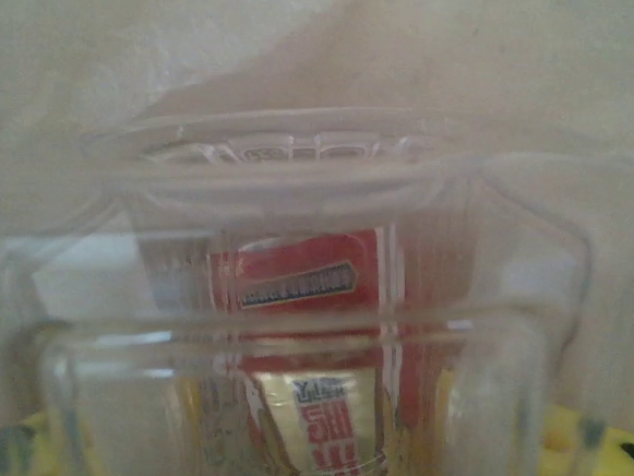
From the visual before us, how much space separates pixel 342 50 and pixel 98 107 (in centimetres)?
7.4

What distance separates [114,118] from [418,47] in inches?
3.59

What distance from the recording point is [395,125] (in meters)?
0.12

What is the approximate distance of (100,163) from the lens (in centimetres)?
13.6

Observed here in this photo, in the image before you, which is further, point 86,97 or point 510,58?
point 86,97

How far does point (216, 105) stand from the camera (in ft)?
0.42

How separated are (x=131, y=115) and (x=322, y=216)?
6.5 centimetres

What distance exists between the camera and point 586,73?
83mm

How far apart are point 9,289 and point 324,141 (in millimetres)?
113

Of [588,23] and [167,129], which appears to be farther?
[167,129]

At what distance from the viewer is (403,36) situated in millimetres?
97

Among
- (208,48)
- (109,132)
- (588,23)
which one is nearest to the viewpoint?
(588,23)

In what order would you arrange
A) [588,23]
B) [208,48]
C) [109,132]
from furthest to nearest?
[109,132] → [208,48] → [588,23]

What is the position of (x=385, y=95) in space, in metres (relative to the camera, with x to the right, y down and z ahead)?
(0.019, -0.039, 0.115)

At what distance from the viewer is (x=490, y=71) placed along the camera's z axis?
93 millimetres

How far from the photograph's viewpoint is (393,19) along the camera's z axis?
94mm

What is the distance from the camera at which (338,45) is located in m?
0.10

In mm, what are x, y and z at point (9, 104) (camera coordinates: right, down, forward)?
(-85, -37, 117)

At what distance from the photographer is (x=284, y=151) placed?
0.436 feet

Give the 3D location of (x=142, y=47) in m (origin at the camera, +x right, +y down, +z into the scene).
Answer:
(-0.045, -0.049, 0.109)

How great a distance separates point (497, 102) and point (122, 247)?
0.12 m
